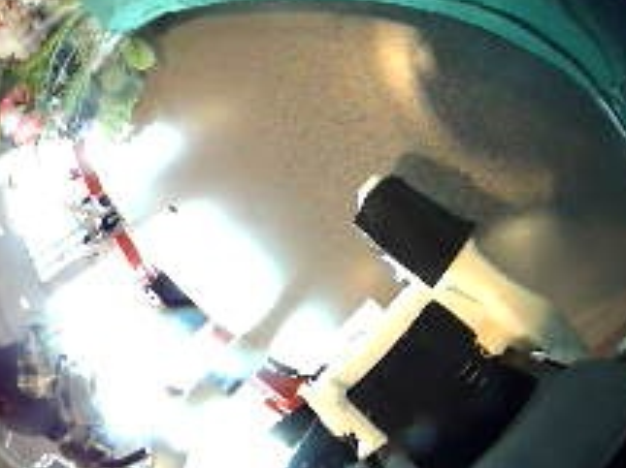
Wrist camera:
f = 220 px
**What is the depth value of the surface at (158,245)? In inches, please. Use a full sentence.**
In this image, the depth of the surface at (158,245) is roughly 12.9in.

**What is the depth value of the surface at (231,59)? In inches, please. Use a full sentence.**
In this image, the depth of the surface at (231,59) is roughly 3.0in.

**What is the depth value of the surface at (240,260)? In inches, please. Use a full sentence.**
In this image, the depth of the surface at (240,260) is roughly 7.0in.

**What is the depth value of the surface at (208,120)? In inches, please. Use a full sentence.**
In this image, the depth of the surface at (208,120) is roughly 4.1in.

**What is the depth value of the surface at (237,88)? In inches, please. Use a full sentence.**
In this image, the depth of the surface at (237,88) is roughly 3.3in.

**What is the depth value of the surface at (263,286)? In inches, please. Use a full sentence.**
In this image, the depth of the surface at (263,286) is roughly 7.1in.

